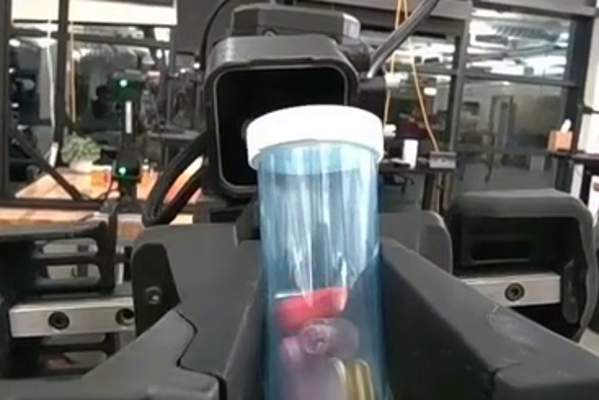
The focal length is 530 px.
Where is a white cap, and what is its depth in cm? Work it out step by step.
Position in the image: (307, 123)
Opposite edges: (246, 138), (382, 129)
Apparent size = √((382 - 246)² + (138 - 129)²) = 136 px
Real size ≈ 2.4 cm
Depth = focal length · real size / apparent size = 530 · 2.4 / 136 = 9.4 cm
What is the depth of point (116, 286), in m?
0.156
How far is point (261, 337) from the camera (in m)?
0.085
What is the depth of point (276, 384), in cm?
8.1
